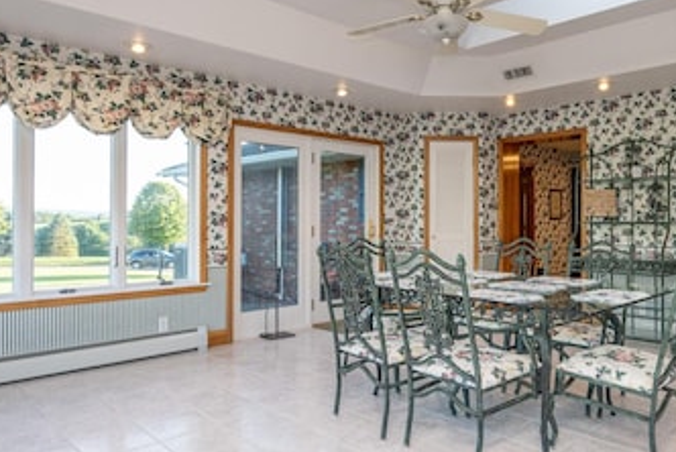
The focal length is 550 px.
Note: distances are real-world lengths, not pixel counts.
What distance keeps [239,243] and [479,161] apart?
291 cm

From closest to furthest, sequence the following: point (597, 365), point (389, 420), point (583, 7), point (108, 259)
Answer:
point (597, 365) < point (389, 420) < point (583, 7) < point (108, 259)

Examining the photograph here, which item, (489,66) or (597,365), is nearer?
(597,365)

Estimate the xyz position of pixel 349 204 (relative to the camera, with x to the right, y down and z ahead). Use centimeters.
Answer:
(19, -26, 653)

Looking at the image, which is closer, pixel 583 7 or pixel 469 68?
pixel 583 7

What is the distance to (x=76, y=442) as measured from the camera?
3.17m

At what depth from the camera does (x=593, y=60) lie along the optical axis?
4644mm

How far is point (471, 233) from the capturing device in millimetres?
6341

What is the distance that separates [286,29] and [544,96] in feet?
8.97

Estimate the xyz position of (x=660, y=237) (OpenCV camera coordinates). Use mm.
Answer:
(3263, 113, 5042)

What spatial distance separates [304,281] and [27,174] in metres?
2.73

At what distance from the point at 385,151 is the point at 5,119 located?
3.73 m

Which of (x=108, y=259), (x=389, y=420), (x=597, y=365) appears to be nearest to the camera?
(x=597, y=365)

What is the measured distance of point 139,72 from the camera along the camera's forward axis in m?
4.99

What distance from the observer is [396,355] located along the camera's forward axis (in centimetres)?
309

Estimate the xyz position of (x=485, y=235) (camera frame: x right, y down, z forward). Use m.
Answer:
(1.82, 0.11, 6.38)

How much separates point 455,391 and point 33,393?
9.60 ft

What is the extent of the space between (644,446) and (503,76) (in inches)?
153

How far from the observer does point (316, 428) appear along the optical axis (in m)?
3.15

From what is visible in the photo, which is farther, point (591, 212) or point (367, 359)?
point (591, 212)

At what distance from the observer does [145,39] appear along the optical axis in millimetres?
4323

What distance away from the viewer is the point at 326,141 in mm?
6231

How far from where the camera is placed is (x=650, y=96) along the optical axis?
5.06 metres
